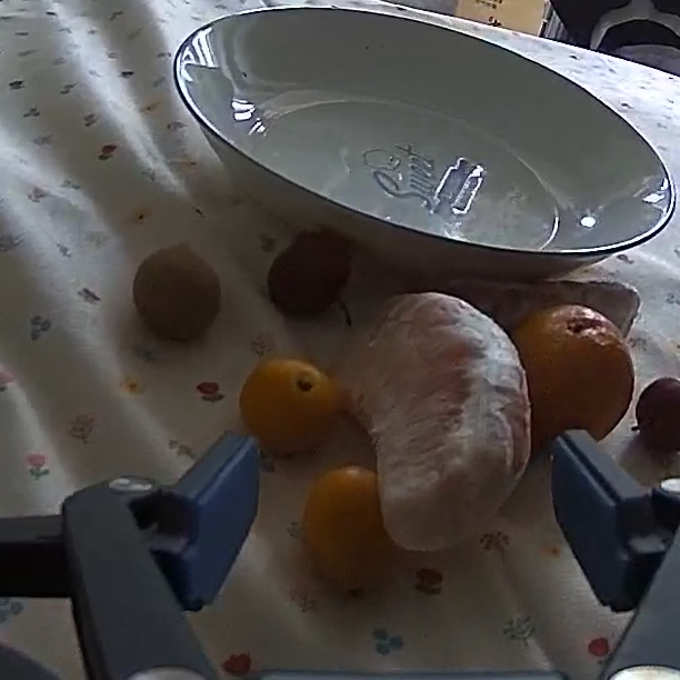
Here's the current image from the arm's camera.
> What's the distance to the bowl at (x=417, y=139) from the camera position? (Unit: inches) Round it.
14in, roughly.
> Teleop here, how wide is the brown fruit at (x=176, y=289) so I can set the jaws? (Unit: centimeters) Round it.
Around 3cm, I'd say.
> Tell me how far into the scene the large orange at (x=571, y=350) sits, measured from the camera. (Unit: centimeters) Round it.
22cm or so.
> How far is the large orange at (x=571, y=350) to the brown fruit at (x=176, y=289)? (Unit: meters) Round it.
The distance is about 0.11m.
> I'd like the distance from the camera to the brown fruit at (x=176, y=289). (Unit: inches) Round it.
It's about 9in away.
